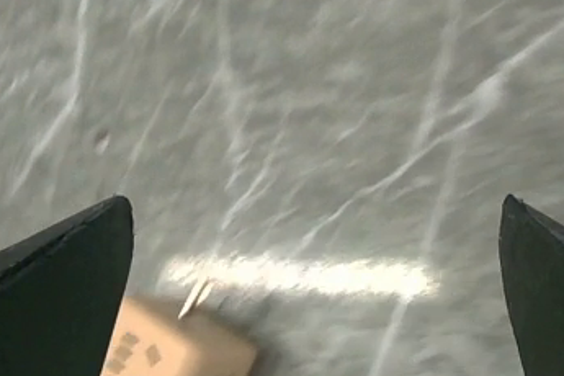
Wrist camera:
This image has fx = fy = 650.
the tan socket cube at (175, 375) distance (gripper tips) ... 0.159m
